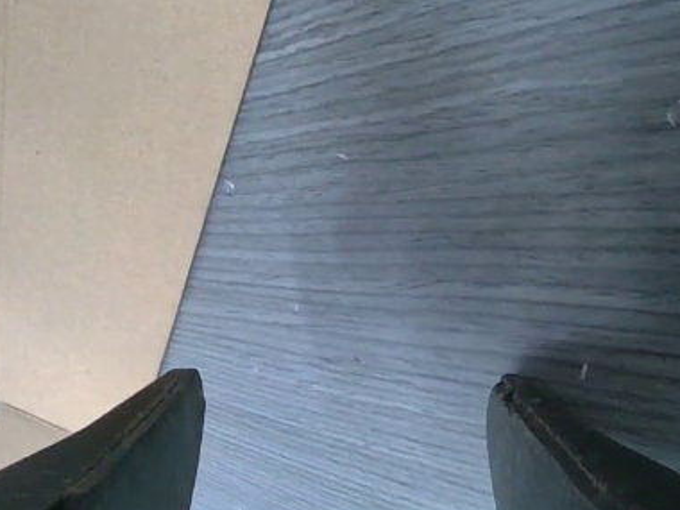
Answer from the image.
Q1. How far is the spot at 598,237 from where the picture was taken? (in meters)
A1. roughly 0.124 meters

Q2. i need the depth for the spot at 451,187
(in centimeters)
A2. roughly 14.3 centimeters

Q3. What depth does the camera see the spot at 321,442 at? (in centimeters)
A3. roughly 20.2 centimeters

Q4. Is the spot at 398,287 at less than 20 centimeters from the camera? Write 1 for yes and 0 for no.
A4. 1

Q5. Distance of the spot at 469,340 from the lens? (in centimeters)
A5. roughly 15.1 centimeters

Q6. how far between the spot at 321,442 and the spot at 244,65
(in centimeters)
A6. roughly 9.7 centimeters

